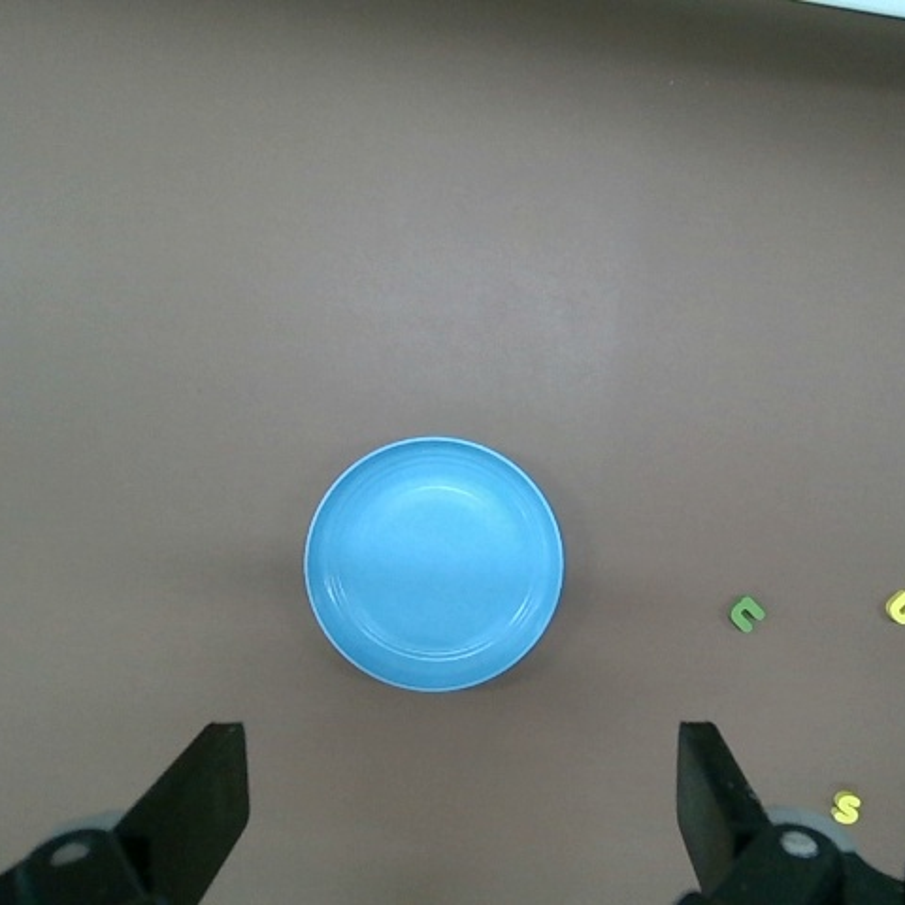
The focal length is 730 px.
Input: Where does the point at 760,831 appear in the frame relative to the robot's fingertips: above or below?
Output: below
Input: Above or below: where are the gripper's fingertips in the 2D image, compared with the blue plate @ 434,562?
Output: below
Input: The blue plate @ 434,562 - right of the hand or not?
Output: no
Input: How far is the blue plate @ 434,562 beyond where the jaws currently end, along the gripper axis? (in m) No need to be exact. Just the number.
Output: 0.41
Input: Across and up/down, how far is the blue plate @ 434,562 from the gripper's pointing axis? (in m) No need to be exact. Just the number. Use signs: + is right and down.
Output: (-0.05, 0.05)
